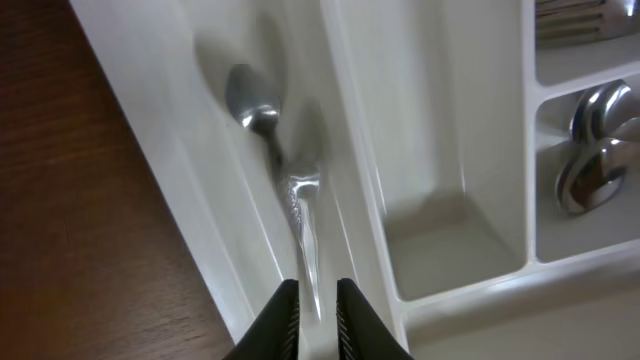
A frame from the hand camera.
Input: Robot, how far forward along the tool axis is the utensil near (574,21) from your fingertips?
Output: The utensil near (574,21): 0.126 m.
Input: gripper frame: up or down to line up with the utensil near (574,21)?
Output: Go up.
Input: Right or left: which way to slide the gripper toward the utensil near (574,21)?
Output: Right, as far as I can tell.
